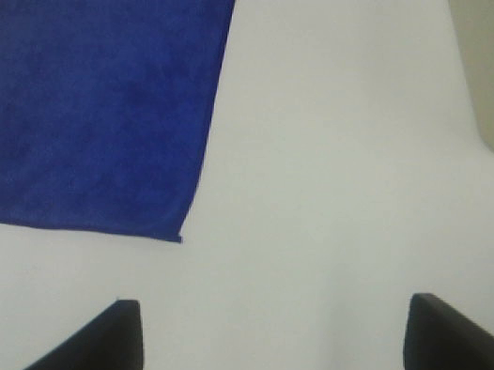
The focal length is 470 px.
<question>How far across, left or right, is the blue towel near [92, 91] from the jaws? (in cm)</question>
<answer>13.3 centimeters left.</answer>
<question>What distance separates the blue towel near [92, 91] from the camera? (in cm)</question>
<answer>Roughly 36.8 centimeters.</answer>
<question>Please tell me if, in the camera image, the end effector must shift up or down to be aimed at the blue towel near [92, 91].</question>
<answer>Up.</answer>
